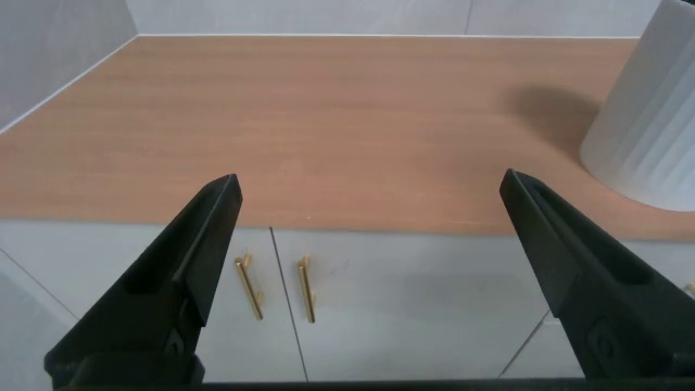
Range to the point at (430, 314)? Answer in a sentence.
Looking through the camera, the point at (430, 314) is about 572 millimeters away.
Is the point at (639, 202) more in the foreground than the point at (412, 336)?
Yes.
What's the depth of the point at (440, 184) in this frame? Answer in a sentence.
Measured from the camera, the point at (440, 184) is 439 millimeters away.
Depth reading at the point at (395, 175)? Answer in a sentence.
From the lens, the point at (395, 175) is about 451 millimeters away.
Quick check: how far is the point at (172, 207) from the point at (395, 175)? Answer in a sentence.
The estimated distance from the point at (395, 175) to the point at (172, 207) is 270 millimeters.
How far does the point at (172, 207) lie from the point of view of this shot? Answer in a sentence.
Along the camera's viewing axis, the point at (172, 207) is 407 millimeters out.
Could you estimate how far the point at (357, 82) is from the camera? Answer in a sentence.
From the lens, the point at (357, 82) is about 656 millimeters away.
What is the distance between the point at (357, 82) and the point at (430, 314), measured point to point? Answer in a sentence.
Measured point to point, the point at (357, 82) and the point at (430, 314) are 428 millimeters apart.
